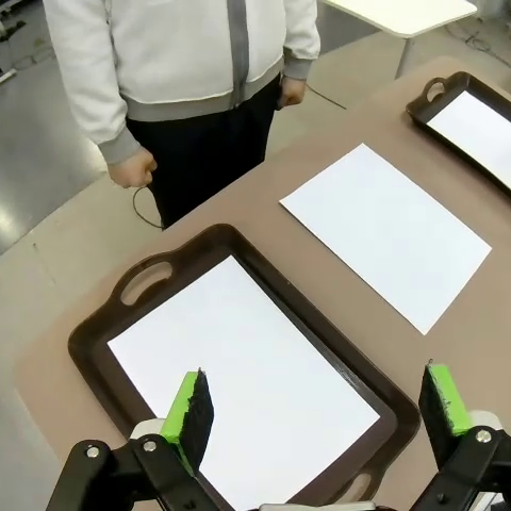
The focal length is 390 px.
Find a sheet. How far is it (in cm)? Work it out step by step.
Location: (402, 242)
Edges: (324, 170), (458, 292)
Span in the image = √((458 − 324)² + (292 − 170)²) = 181 px
Physical span ≈ 29.4 cm
Distance from the camera = focal length × physical span / span in the image = 390 × 29.4 / 181 = 63.3 cm
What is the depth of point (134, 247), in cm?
150.2
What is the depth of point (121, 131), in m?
0.591
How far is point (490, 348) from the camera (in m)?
0.518
